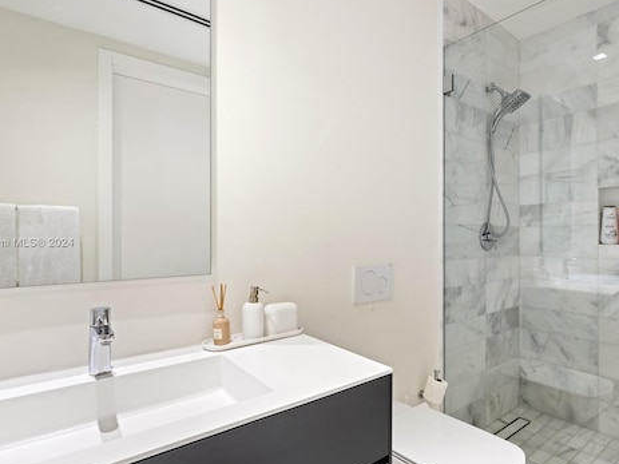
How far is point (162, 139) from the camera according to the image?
1.13 meters

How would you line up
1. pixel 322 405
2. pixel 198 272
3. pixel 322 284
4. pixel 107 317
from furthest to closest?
pixel 322 284 → pixel 198 272 → pixel 107 317 → pixel 322 405

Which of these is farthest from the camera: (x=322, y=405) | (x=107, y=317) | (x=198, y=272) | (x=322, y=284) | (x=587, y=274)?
(x=587, y=274)

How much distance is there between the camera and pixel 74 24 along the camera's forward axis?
1.01m

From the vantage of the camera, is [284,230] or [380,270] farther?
[380,270]

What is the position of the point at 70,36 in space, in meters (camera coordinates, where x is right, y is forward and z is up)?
(-0.60, 1.01, 0.49)

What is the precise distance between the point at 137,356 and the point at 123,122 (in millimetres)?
636

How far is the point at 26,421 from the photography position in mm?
800

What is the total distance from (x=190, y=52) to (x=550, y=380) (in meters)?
2.10

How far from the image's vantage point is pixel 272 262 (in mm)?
1265

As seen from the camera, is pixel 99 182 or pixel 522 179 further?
pixel 522 179

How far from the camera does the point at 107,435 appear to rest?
837mm

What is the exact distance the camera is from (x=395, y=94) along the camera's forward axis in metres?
1.64

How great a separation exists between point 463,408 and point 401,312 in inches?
26.5

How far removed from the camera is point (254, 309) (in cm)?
114

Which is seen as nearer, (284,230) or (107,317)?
(107,317)

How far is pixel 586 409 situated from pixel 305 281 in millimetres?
1526

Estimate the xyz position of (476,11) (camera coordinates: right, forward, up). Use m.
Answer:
(0.89, 1.98, 1.16)

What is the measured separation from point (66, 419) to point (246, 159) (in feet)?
2.68

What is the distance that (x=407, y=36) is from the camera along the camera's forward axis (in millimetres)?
1690

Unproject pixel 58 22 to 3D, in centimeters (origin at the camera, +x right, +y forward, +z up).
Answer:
(-62, 99, 52)

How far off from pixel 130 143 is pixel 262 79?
0.47 m

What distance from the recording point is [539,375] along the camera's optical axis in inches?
71.8
